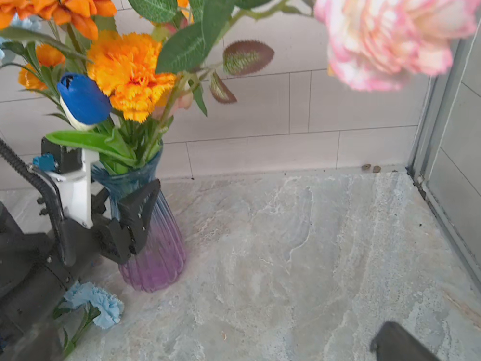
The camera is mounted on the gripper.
1. Left or right: which direction should I push the vase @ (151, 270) to close its gap with the photo's centre line?
1: right 2: left
1
2. If only the left half of the picture were blacked out, would the light blue carnation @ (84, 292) be mostly blacked out too?
1: no 2: yes
2
